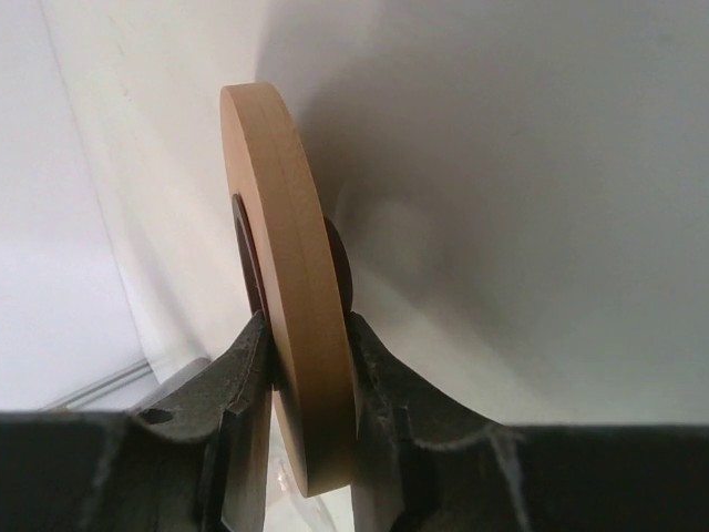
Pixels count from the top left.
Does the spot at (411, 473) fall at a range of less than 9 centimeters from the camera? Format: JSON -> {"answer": true}
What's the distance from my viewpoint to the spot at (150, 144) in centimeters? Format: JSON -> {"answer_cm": 33.5}
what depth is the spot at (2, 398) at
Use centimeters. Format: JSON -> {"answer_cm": 90.1}
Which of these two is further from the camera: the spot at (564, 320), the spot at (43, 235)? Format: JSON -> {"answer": "spot at (43, 235)"}
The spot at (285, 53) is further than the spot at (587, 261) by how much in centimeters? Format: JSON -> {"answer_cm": 5.6}
